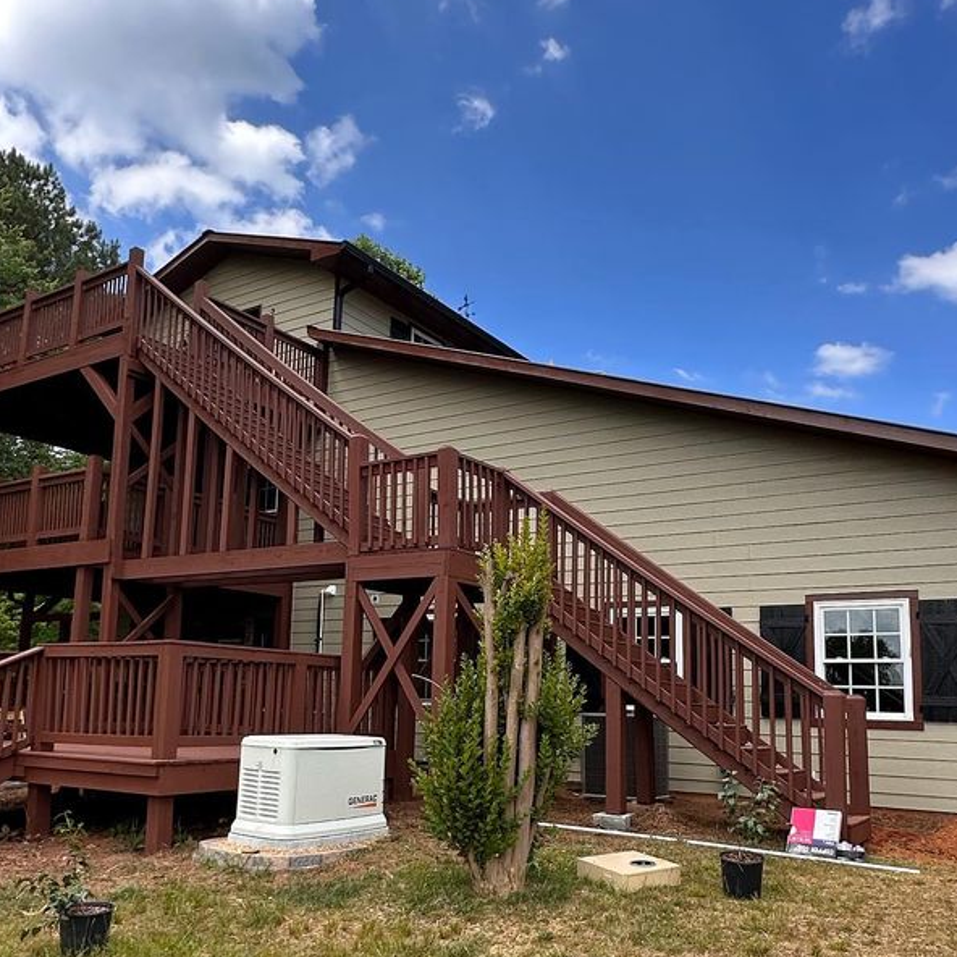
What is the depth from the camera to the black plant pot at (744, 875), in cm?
529.3
